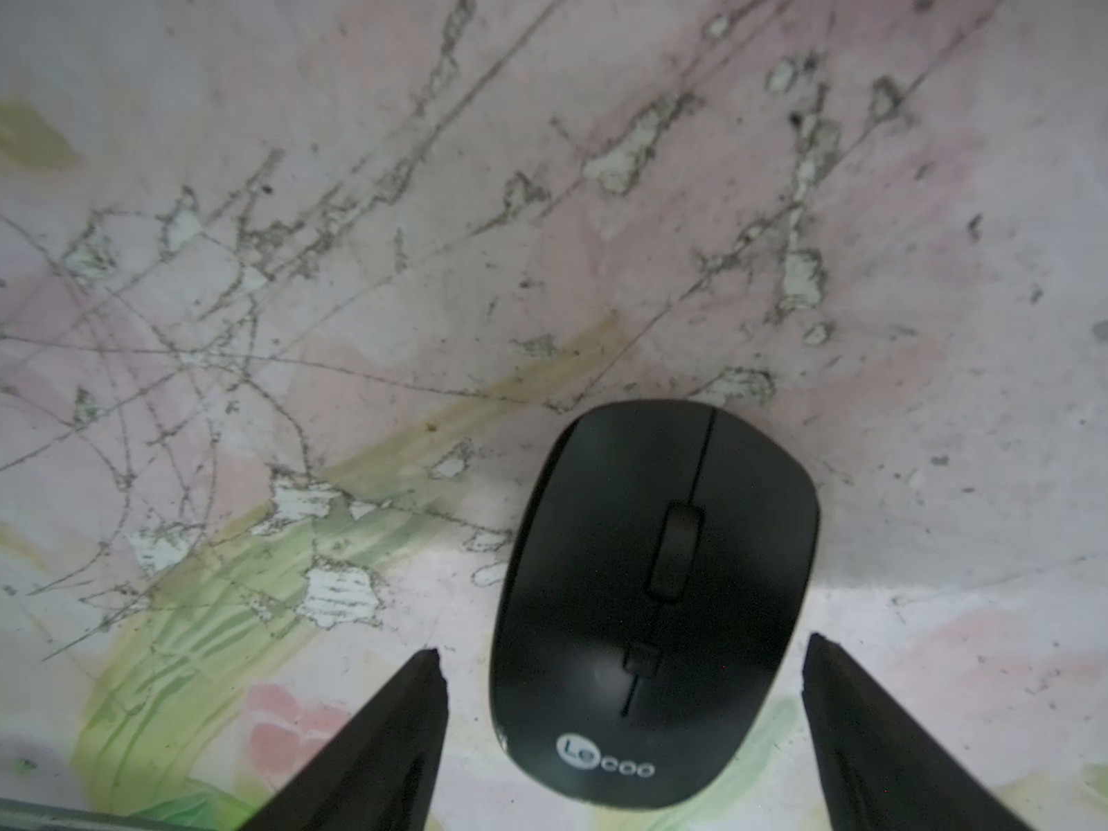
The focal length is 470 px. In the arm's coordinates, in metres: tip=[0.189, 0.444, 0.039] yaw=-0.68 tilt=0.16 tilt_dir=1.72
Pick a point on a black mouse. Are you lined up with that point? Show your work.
Black mouse: at (667, 534)
Where the gripper would land: (624, 676)
Gap right in the picture ≈ 0.008 m
Gap up in the picture ≈ 0.033 m
Picture right, in the arm's axes = (cos(yaw), sin(yaw)) = (cos(-0.68), sin(-0.68)) = (0.778, -0.629)
Picture up, in the arm's axes = (-sin(yaw), cos(yaw)) = (0.629, 0.778)
Move = gap right × picture right + gap up × picture up = 0.008 × (0.778, -0.629) + 0.033 × (0.629, 0.778) = (0.027, 0.021) m
New position = tip + move = (0.189, 0.444) + (0.027, 0.021) = (0.216, 0.465) m
Distance to move = √(0.027² + 0.021²) = 0.034 m
Lined up (within 0.02 m)? 0.034 ≥ 0.02, so no
